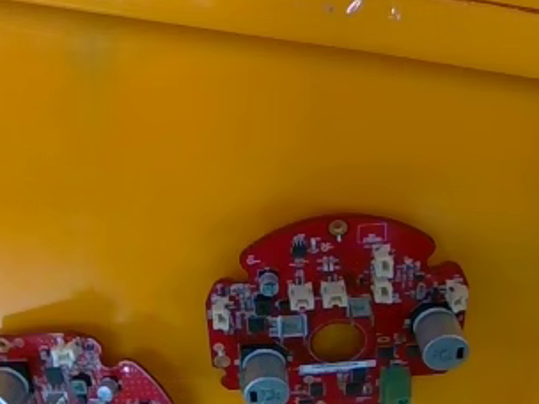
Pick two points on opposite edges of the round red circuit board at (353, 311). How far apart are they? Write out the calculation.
True span ~ 9.0 cm
Edge pixels: (208, 328), (467, 299)
Span in pixels = sqrt((467 - 208)**2 + (328 - 299)**2) = 261 px
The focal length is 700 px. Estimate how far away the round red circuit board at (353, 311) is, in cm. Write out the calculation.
Depth = focal length * true span / span in pixels = 700 * 9.0 / 261 = 24.1 cm
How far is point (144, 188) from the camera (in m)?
0.24
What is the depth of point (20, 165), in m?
0.24
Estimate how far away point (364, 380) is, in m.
0.26
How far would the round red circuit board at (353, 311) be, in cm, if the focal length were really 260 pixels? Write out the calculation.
Depth = focal length * true span / span in pixels = 260 * 9.0 / 261 = 9.0 cm
